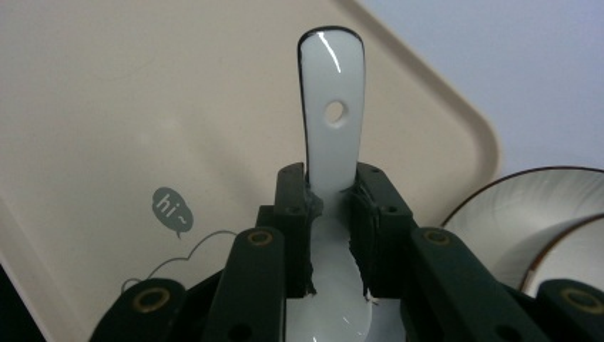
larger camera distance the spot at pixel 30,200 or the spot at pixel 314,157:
the spot at pixel 30,200
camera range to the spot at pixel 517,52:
21.8 cm
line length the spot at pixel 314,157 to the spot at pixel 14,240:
19.7 cm
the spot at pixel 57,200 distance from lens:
18.8 cm
